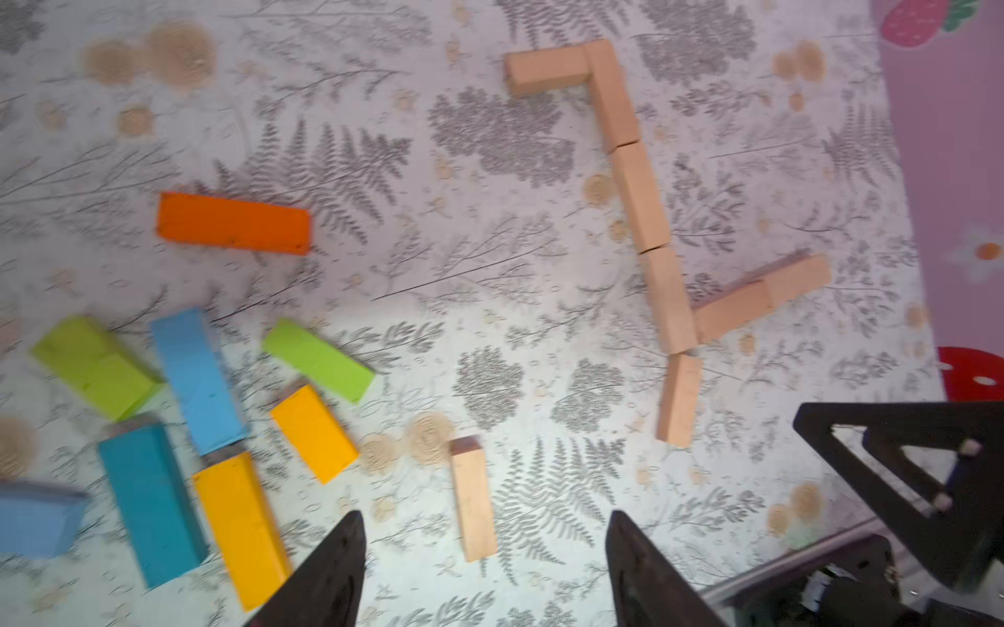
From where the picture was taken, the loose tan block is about 262 millimetres away.
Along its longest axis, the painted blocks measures 86 millimetres.
